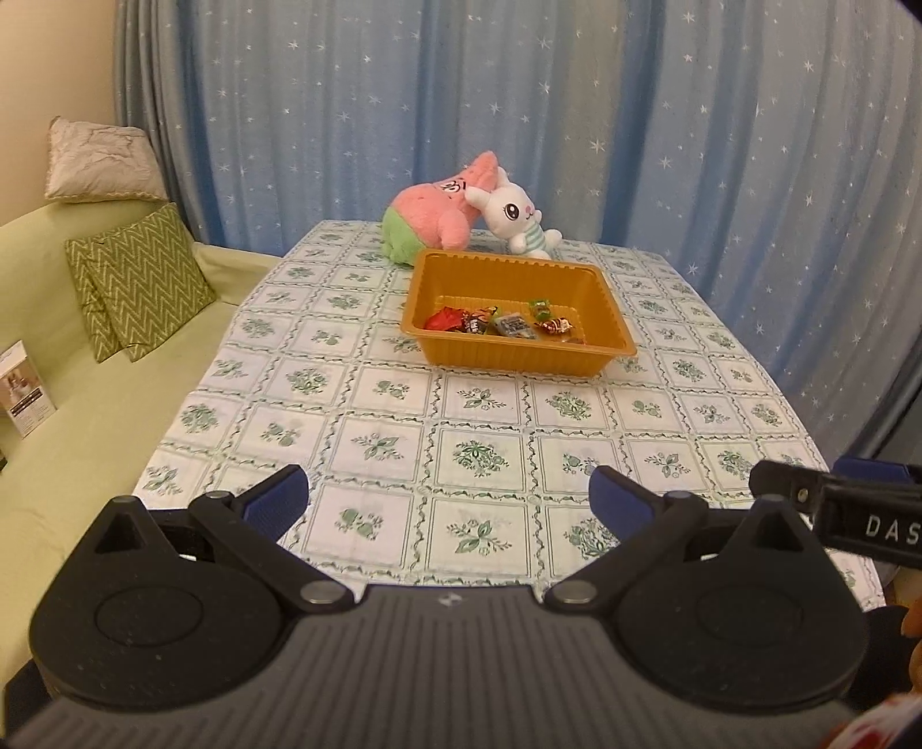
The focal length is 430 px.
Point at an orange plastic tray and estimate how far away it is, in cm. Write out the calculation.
Position in the image: (512, 356)
Edge pixels: (406, 304), (625, 323)
Size in the image = √((625 − 406)² + (323 − 304)²) = 220 px
Actual size ≈ 27.5 cm
Distance = focal length × actual size / size in the image = 430 × 27.5 / 220 = 53.8 cm
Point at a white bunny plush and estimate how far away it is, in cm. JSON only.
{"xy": [515, 216], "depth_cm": 69.4}
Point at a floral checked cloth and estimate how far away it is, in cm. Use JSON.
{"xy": [403, 415], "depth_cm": 45.2}
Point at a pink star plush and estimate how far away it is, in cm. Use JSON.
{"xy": [437, 210], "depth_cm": 66.7}
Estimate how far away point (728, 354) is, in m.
0.59
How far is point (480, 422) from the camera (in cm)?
45.2
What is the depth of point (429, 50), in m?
0.86
